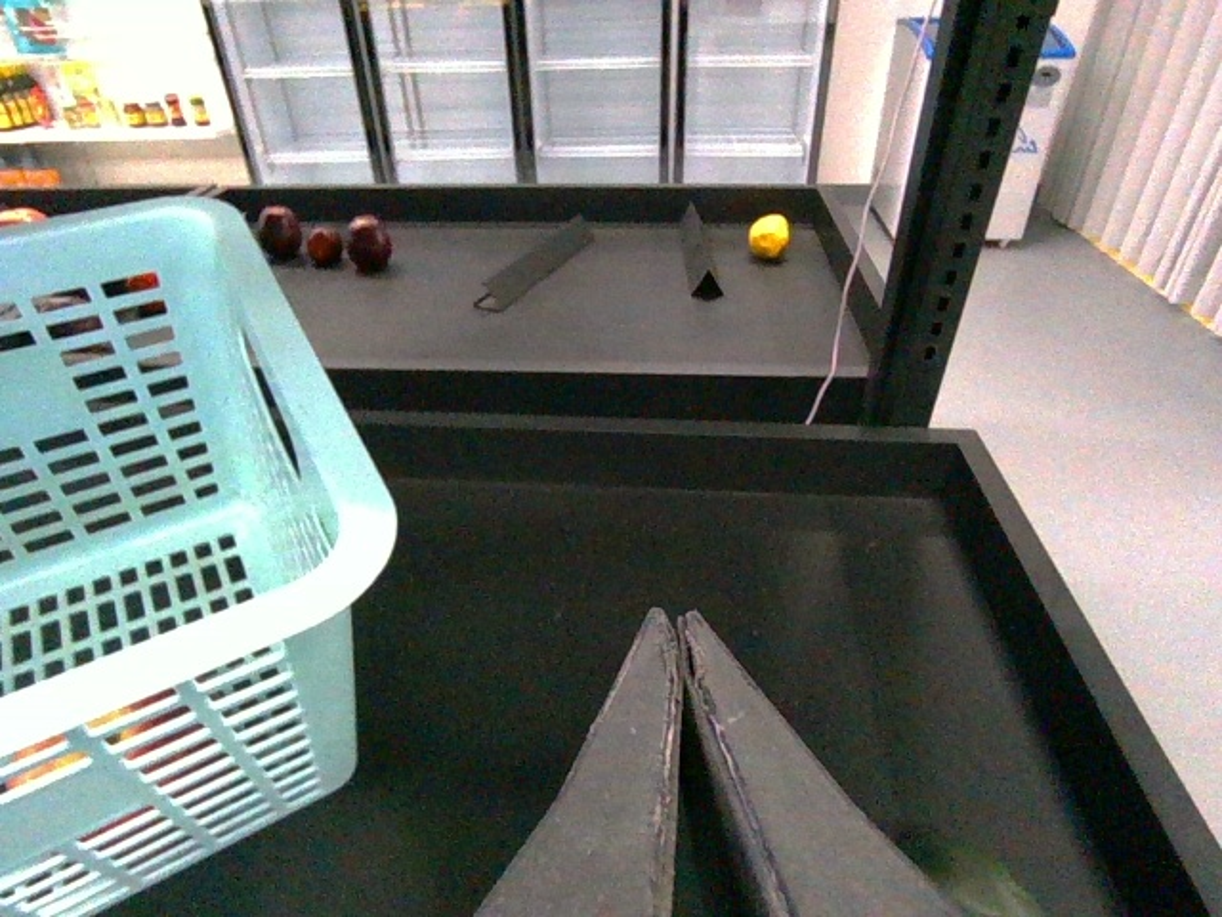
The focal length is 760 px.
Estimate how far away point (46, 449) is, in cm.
40.8
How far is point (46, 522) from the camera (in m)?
0.42
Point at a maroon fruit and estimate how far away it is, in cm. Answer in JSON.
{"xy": [371, 247], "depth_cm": 130.6}
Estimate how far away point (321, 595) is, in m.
0.20
